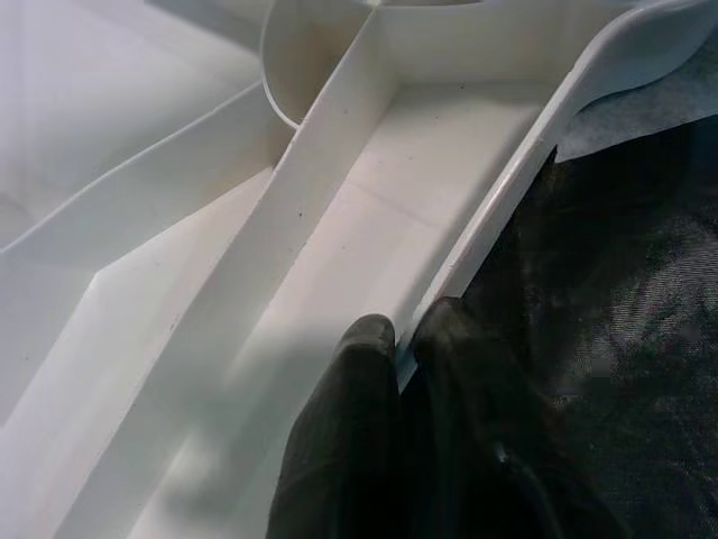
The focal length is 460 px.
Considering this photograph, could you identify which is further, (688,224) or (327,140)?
(327,140)

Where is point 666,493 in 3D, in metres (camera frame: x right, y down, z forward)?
(0.061, 0.045, 0.091)

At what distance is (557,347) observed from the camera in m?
0.10

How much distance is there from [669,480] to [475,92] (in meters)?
0.11

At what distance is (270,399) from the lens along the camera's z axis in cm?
13.5

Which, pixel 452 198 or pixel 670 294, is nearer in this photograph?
pixel 670 294

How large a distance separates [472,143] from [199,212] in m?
0.10

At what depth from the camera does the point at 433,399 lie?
0.08 m

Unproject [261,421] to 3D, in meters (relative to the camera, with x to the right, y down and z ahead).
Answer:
(-0.031, 0.045, 0.135)

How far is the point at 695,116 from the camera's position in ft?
0.36

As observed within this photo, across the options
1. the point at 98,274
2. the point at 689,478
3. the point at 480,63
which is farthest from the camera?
the point at 98,274

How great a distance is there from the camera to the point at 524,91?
130 mm

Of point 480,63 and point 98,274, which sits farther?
point 98,274

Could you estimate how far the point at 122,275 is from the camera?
177 millimetres

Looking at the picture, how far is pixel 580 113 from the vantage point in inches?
4.61

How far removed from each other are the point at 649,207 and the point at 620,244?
1.1 centimetres

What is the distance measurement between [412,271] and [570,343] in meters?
0.05

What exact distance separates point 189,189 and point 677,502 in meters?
0.16

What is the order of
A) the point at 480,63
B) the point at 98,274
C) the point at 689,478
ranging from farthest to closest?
the point at 98,274 → the point at 480,63 → the point at 689,478

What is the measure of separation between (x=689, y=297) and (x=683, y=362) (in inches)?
0.58

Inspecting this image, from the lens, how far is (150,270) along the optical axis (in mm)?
170

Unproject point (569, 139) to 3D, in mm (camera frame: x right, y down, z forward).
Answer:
(52, -33, 116)

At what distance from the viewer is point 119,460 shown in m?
0.13
